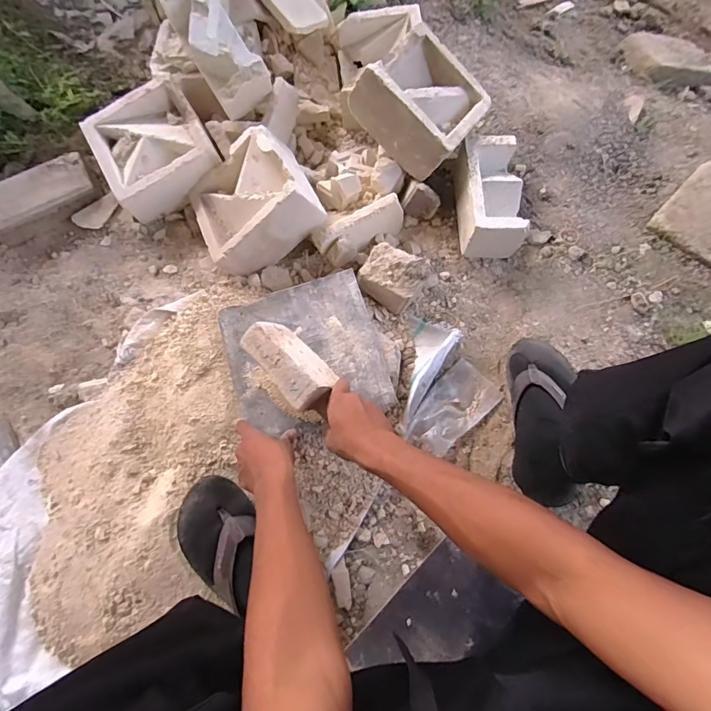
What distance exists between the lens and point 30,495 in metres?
0.710

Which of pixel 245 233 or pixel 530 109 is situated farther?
pixel 530 109

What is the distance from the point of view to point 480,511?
0.386m

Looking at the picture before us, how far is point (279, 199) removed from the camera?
28.22 inches

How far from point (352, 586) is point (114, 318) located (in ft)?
2.074

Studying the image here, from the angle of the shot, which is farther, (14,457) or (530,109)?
(530,109)

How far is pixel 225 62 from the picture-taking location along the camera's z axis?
2.516 feet

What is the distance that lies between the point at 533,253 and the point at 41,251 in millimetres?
973

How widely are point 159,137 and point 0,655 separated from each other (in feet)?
2.847

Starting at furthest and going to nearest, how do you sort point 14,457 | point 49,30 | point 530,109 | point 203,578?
point 49,30
point 530,109
point 14,457
point 203,578

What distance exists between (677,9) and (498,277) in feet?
4.121

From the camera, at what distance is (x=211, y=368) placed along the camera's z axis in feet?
2.330

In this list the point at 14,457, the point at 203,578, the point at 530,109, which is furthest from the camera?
the point at 530,109

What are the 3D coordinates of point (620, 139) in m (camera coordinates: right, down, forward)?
(0.569, -0.463, 0.923)

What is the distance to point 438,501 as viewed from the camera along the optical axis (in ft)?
1.372

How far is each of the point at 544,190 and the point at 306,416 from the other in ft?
2.162

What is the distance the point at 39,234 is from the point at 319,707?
0.980m

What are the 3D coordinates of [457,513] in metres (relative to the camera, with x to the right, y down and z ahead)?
(0.095, 0.146, 0.399)

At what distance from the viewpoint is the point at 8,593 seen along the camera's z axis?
0.654 meters

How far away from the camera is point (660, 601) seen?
0.899ft

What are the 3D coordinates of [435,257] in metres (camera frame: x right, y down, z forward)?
(0.159, -0.194, 0.851)

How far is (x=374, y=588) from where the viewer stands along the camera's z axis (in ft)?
2.180

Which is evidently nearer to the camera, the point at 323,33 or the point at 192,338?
the point at 192,338
